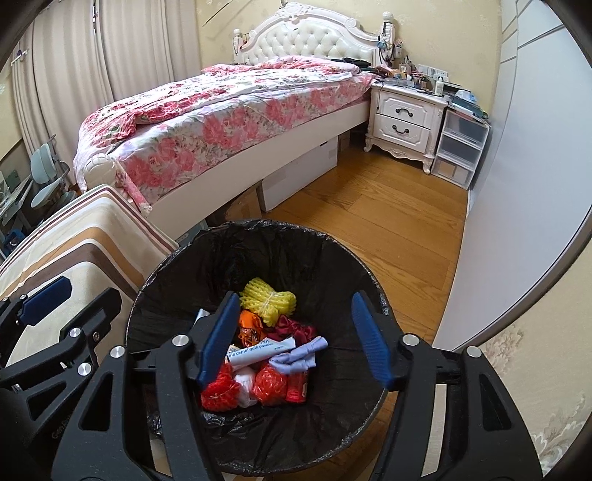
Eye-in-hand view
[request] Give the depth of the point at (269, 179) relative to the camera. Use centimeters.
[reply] Approx. 103.0 centimeters
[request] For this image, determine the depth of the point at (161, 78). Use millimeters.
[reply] Approx. 1926 millimeters
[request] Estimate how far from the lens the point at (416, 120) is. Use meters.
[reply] Approx. 1.212 meters
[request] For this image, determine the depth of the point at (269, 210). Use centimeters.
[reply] Approx. 115.7 centimeters
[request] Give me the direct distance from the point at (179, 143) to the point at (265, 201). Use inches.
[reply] Approx. 22.8 inches
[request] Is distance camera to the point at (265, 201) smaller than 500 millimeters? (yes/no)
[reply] No
